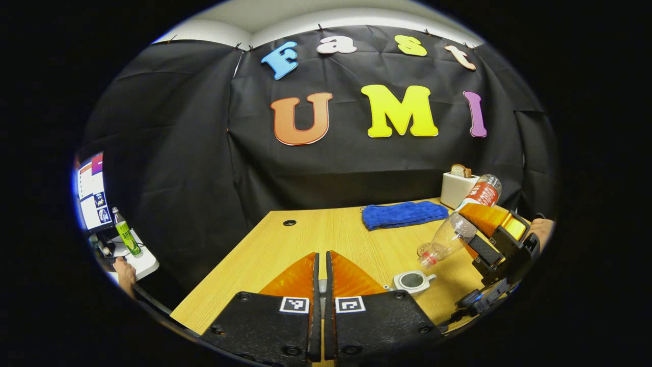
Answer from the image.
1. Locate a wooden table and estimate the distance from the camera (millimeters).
(285, 250), 423 millimeters
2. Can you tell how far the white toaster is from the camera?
The depth is 509 millimeters.
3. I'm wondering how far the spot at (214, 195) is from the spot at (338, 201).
Close to 613 millimeters.
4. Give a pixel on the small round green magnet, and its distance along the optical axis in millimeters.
I'd need a view that shows the small round green magnet, and this one doesn't.
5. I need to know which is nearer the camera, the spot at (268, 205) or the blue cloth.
Pretty sure it's the blue cloth.
